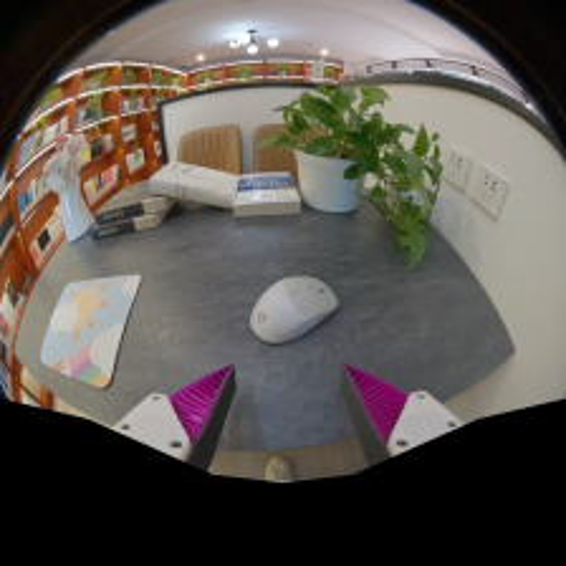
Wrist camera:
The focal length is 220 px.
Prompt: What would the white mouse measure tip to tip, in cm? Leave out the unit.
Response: 10

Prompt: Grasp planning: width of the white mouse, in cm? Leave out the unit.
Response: 6

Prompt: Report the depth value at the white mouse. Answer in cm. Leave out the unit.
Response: 23

